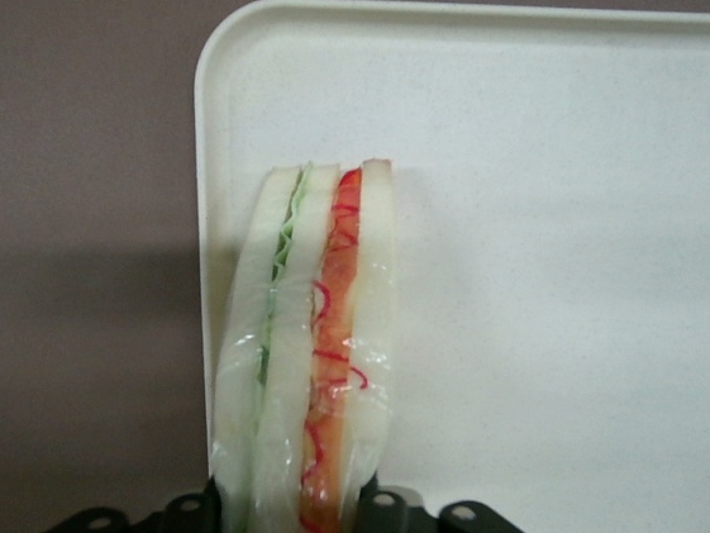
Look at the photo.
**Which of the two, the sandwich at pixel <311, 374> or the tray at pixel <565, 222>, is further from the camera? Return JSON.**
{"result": "tray"}

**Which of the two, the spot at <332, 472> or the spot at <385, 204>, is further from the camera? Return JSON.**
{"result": "spot at <385, 204>"}

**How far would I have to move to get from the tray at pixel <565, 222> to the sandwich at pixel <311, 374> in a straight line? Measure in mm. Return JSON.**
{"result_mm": 136}

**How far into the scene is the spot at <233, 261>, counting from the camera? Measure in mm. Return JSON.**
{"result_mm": 205}

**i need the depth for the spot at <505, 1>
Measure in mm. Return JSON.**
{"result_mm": 199}

